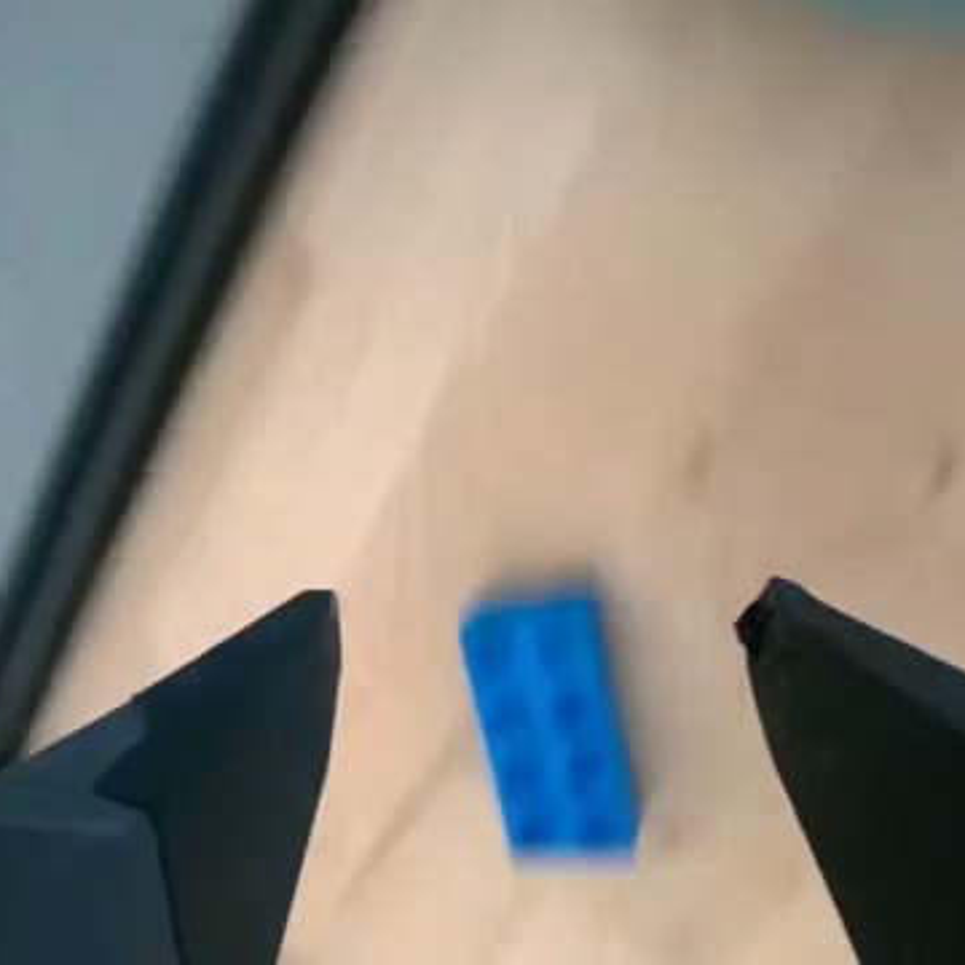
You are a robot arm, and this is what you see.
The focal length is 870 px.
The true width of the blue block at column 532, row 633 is 1.3 inches.
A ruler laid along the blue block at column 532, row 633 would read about 2.5 inches.
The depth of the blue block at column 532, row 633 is 8.3 inches.
